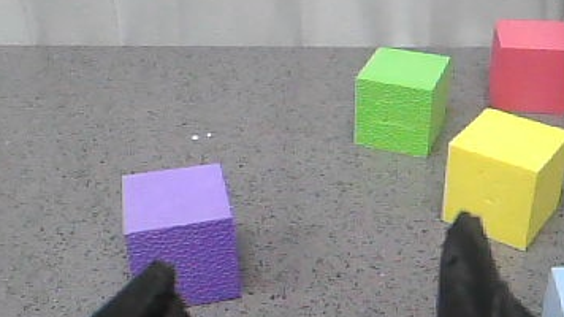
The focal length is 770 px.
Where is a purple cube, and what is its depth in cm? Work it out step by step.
Location: (178, 216)
Opposite edges: (172, 170), (188, 302)
Size in pixels = √((188 − 172)² + (302 − 170)²) = 133 px
Actual size ≈ 8.0 cm
Distance from the camera = focal length × actual size / size in pixels = 770 × 8.0 / 133 = 46.3 cm
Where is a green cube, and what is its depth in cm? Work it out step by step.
Location: (404, 84)
Opposite edges: (393, 151), (407, 52)
Size in pixels = √((407 − 393)² + (151 − 52)²) = 100 px
Actual size ≈ 8.0 cm
Distance from the camera = focal length × actual size / size in pixels = 770 × 8.0 / 100 = 61.6 cm
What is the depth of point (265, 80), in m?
0.721
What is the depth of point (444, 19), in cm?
77.0
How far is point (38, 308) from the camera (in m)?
0.464
